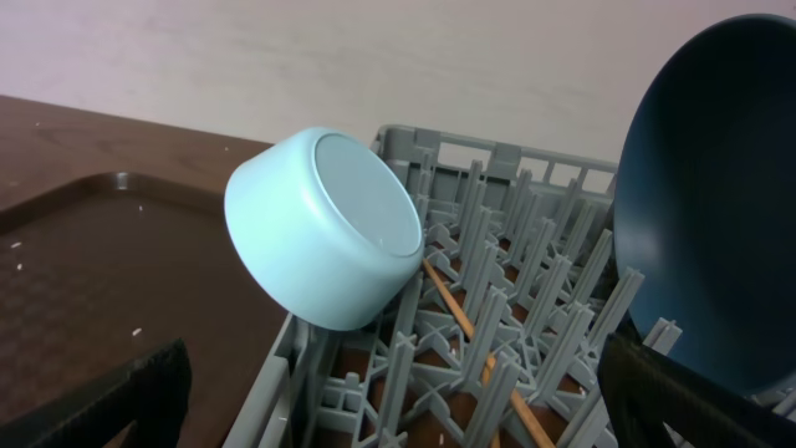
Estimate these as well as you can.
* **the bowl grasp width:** 102mm
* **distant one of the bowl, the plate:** the plate
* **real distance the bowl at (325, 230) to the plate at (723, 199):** 254mm
